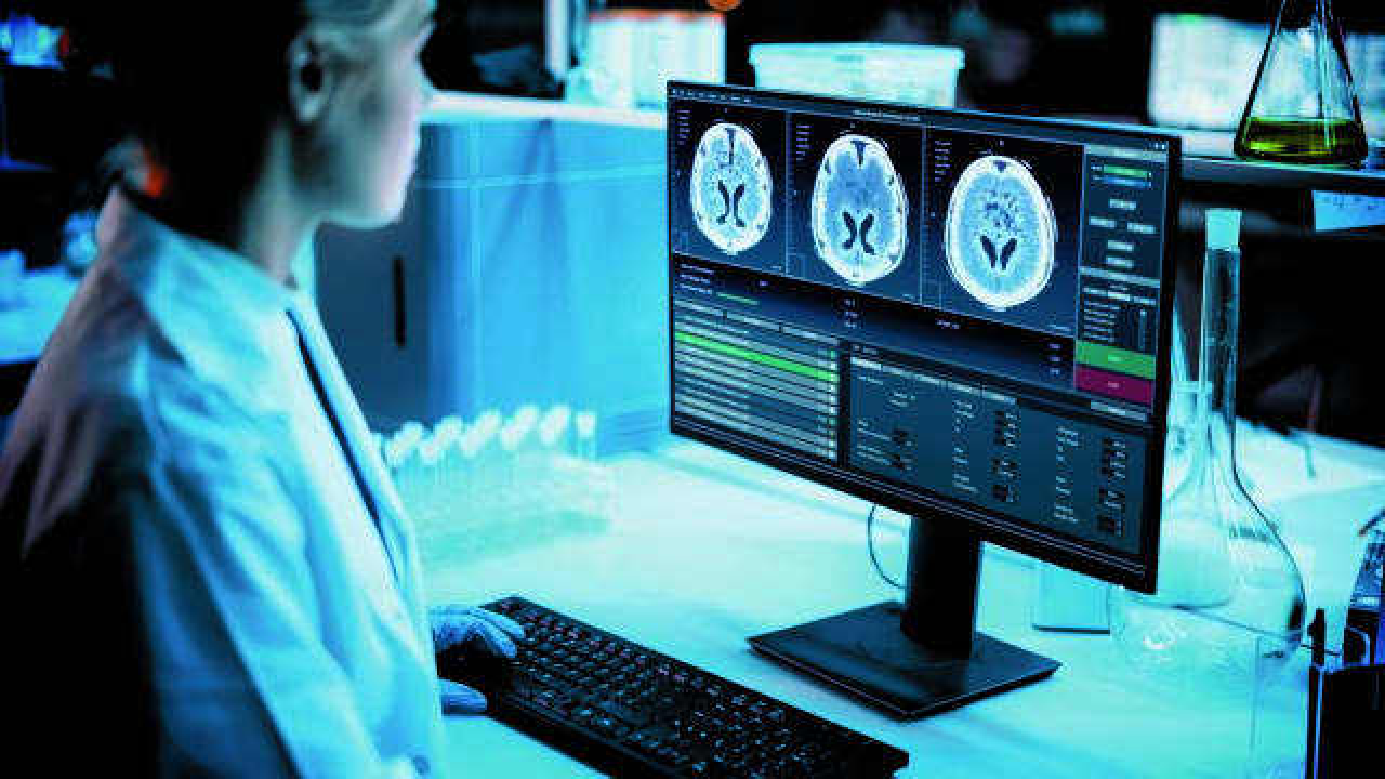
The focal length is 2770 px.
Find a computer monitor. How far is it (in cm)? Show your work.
Location: (927, 349)
Edges: (819, 98), (1057, 665)
Size in pixels = √((1057 − 819)² + (665 − 98)²) = 615 px
Real size ≈ 50.7 cm
Distance = focal length × real size ÷ size in pixels = 2770 × 50.7 ÷ 615 = 228.4 cm
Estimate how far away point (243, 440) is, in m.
1.736
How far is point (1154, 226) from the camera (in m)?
2.096
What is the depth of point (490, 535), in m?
2.651
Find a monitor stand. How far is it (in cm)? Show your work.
Location: (914, 635)
Edges: (752, 645), (1054, 661)
Size in pixels = √((1054 − 752)² + (661 − 645)²) = 302 px
Real size ≈ 25.7 cm
Distance = focal length × real size ÷ size in pixels = 2770 × 25.7 ÷ 302 = 235.7 cm
